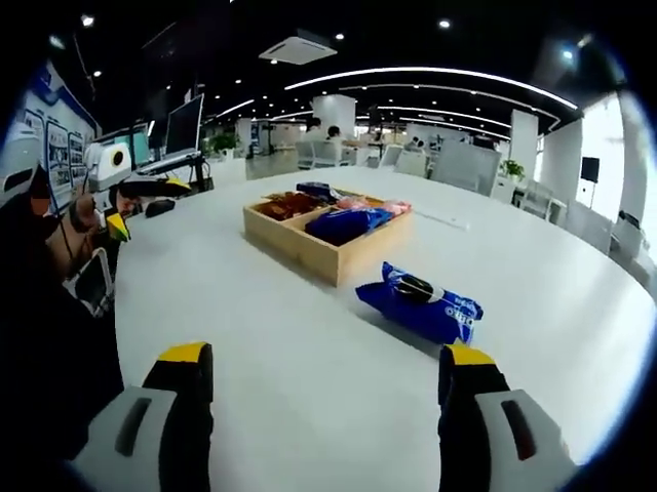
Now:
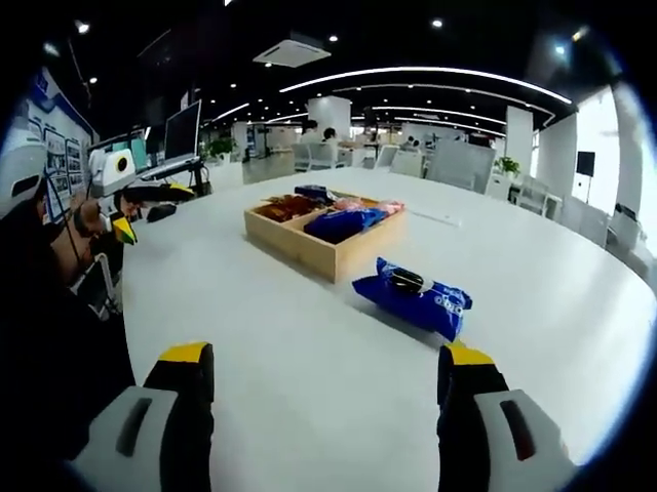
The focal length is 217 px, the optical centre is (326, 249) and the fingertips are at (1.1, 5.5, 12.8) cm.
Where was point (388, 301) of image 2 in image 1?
[394, 310]
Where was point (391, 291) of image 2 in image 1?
[398, 299]
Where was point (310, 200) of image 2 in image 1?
[312, 198]
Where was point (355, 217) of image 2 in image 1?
[360, 217]
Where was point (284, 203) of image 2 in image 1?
[285, 200]
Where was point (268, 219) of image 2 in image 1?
[267, 218]
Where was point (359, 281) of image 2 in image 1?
[363, 287]
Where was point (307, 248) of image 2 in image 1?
[308, 248]
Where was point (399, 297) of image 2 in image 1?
[407, 306]
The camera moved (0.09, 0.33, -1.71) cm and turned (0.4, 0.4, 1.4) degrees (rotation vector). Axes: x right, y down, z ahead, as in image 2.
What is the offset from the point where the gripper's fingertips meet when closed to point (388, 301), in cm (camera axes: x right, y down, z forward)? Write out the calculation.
Match in image 1: (394, 310)
Lens distortion: small
With the camera's turn undone = (394, 310) rotated by (-0.4, -0.4, -1.4) degrees = (394, 310)
Parallax in y = 310 - 301 = 9 px, too small to triangulate
Depth ≈ 18.9 cm
Right of the camera ≈ 5.7 cm
Down from the camera ≈ 4.8 cm
From the fingertips = (right, down, depth) - fingertips = (5.7, 4.8, 18.9) - (1.1, 5.5, 12.8) = (4.6, -0.7, 6.1) cm
Between the fingers? no
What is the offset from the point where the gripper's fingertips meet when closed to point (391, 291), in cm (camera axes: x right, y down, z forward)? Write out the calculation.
Match in image 1: (398, 299)
Lens distortion: small
With the camera's turn undone = (398, 299) rotated by (-0.4, -0.4, -1.4) degrees = (398, 299)
Parallax in y = 299 - 291 = 8 px, too small to triangulate
Depth ≈ 18.7 cm
Right of the camera ≈ 5.9 cm
Down from the camera ≈ 3.8 cm
From the fingertips = (right, down, depth) - fingertips = (5.9, 3.8, 18.7) - (1.1, 5.5, 12.8) = (4.8, -1.7, 5.9) cm
Between the fingers? no
